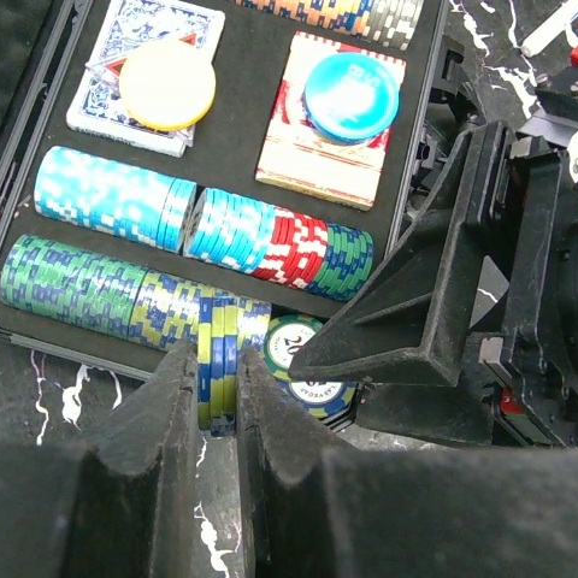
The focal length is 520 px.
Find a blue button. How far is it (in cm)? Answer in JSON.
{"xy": [349, 96], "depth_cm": 27.0}
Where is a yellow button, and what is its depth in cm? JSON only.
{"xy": [169, 81], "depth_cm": 26.9}
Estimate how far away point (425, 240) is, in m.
0.199
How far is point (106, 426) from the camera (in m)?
0.088
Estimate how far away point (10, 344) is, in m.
0.316
